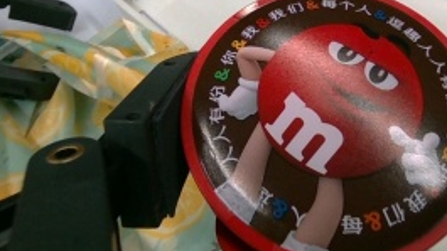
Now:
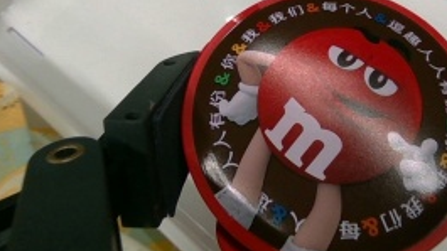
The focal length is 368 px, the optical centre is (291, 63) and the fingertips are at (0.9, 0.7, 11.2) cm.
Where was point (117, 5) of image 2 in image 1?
[222, 1]
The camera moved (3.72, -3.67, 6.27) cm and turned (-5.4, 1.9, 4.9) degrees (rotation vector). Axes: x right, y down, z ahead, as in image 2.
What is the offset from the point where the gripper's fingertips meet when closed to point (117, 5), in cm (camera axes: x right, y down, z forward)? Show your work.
Same point in image 1: (222, 1)
Lens distortion: small
With the camera's turn undone = (222, 1) rotated by (5.4, -1.9, -4.9) degrees = (201, -29)
Parallax in x = 201 - 117 = 84 px
Pixels from centre = 201 - 291 = -90 px
Depth = (focal length * move right - pixels from centre * move ahead) / parallax = (368 * 3.72 - (-90) * 6.27) / 84 = (1368.96 - (-564.3)) / 84 = 1933.26 / 84 = 23.0 cm
Right of the camera = (x - centre x) * depth / focal length = (117 - 291) * 23.0 / 368 = -10.9 cm
Down from the camera = (y - centre y) * depth / focal length = (5 - 63) * 23.0 / 368 = -3.6 cm
From the fingertips = (right, down, depth) - fingertips = (-10.9, -3.6, 23.0) - (0.9, 0.7, 11.2) = (-11.8, -4.3, 11.8) cm
Is that point where the fingertips would close? no
